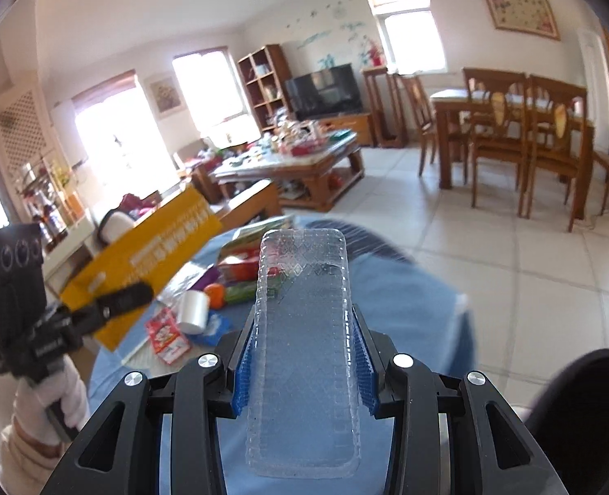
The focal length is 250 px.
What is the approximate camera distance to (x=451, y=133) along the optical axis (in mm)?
1687

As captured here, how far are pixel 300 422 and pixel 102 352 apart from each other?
1.566 ft

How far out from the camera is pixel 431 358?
213 millimetres

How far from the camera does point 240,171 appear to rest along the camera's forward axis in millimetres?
2339

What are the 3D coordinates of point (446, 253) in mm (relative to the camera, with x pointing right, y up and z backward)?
(817, -30, -1298)

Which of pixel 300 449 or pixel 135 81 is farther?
pixel 135 81

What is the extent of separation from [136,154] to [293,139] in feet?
7.533

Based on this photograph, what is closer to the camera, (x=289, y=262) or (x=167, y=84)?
(x=289, y=262)

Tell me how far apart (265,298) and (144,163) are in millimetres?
3769

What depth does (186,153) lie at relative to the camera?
3291mm

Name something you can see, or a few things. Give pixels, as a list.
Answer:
- clear ridged plastic tray (305, 340)

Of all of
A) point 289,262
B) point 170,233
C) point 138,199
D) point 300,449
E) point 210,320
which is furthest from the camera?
point 138,199

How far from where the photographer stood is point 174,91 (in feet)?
9.659

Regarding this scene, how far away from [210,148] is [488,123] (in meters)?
3.470

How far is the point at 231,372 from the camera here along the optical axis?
2.88 inches

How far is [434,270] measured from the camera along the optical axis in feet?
4.036

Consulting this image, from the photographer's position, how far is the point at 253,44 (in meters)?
3.552

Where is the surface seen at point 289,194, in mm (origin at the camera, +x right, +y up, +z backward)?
(-141, 500, -2338)
